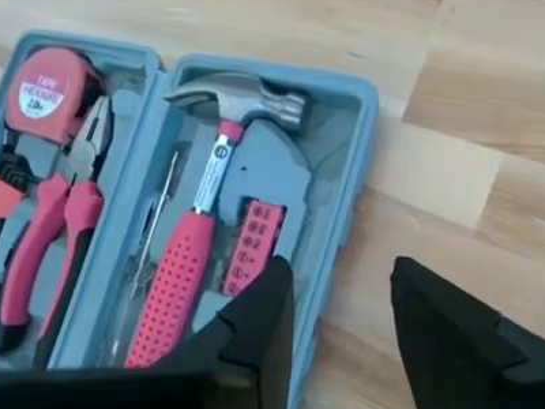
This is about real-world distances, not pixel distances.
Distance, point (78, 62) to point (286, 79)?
About 13.9cm.

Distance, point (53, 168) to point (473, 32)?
About 25.3cm.

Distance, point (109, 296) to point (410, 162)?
About 17.3cm.

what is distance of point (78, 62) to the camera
About 28.0cm.

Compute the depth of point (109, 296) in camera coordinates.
About 24.4cm.

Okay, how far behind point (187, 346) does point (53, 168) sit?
About 21.8cm.

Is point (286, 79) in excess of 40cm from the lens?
Nope.

